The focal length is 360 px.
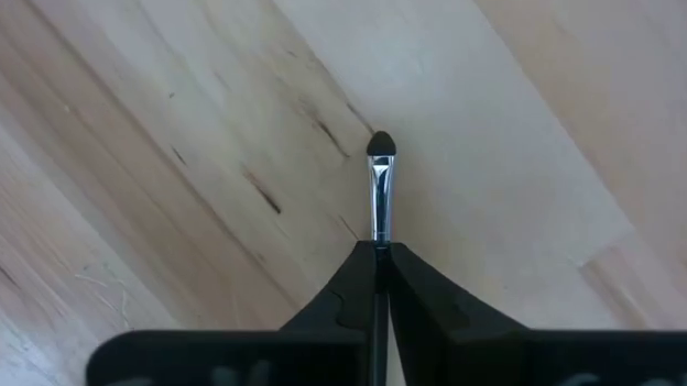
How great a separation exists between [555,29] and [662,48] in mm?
26

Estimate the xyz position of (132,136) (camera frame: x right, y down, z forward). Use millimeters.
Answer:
(-52, -14, 89)

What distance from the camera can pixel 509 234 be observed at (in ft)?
0.305

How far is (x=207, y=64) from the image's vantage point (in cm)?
8.5

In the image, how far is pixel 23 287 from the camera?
0.318 ft

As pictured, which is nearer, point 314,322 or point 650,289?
point 314,322

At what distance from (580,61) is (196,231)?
0.104m

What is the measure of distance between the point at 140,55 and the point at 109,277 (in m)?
0.059

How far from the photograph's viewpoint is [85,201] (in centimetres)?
9.2

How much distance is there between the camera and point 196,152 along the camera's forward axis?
8.9 cm

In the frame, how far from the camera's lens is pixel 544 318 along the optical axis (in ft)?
0.320

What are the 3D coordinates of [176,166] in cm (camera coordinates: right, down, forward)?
(-4.2, -0.7, 9.0)

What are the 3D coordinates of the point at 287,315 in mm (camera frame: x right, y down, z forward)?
(-15, 34, 98)

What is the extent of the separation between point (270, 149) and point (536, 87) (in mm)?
67

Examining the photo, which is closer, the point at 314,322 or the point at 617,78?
the point at 314,322

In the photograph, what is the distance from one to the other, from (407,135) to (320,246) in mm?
36

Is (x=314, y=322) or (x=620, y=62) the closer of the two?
(x=314, y=322)

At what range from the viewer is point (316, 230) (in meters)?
0.093

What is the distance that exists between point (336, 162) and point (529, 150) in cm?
4.8

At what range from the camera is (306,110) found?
0.286ft

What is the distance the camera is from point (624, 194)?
0.090m
